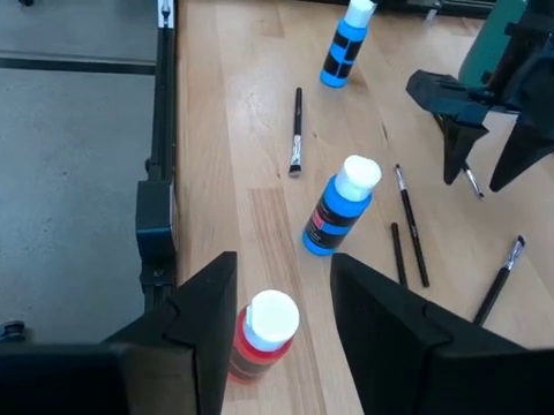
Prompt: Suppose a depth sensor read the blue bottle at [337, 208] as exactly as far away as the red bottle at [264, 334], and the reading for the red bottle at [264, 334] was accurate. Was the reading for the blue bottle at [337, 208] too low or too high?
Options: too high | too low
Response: too low

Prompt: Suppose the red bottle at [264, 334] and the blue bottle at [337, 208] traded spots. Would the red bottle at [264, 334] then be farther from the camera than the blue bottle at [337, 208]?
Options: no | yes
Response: yes

